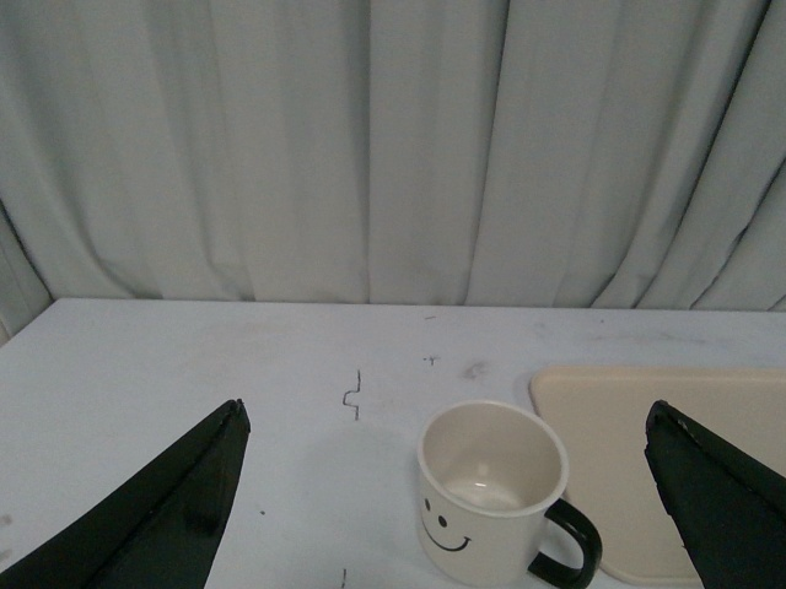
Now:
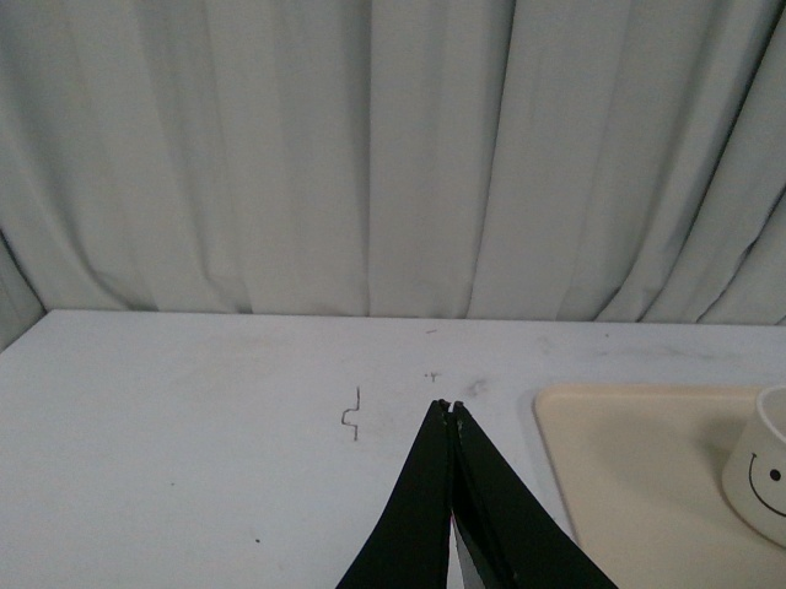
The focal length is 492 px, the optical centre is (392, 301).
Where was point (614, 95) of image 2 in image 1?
[607, 83]
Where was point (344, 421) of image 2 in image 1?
[345, 402]
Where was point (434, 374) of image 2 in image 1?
[432, 358]
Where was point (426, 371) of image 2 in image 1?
[425, 355]
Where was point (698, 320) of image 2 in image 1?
[691, 306]
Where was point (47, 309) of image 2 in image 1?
[54, 298]
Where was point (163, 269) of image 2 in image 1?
[168, 257]
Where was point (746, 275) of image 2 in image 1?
[738, 261]
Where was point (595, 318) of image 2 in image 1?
[590, 304]
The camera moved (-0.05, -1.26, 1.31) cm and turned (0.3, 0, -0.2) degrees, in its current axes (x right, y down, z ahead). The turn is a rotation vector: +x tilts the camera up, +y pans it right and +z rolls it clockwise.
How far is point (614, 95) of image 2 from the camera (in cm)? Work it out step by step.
Same point in image 1: (607, 83)
Lens distortion: small
Without the rotation = (607, 83) rotated by (-0.3, 0, 0.2) degrees = (607, 87)
Parallax in y = 87 − 95 = -8 px, too small to triangulate
Estimated depth ≈ 44.2 cm
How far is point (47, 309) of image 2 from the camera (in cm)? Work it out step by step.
Same point in image 1: (54, 298)
Lens distortion: small
Without the rotation = (54, 298) rotated by (-0.3, 0, 0.2) degrees = (54, 299)
Parallax in y = 299 − 309 = -10 px
Pixels from centre = 299 − 301 = -2 px
Depth = (focal length × move down − pixels from centre × move ahead) ÷ parallax = (492 × (-1.26) − (-2) × 1.31) ÷ (-10) = (-619.92 − (-2.62)) ÷ (-10) = -617.3 ÷ (-10) = 61.7 cm
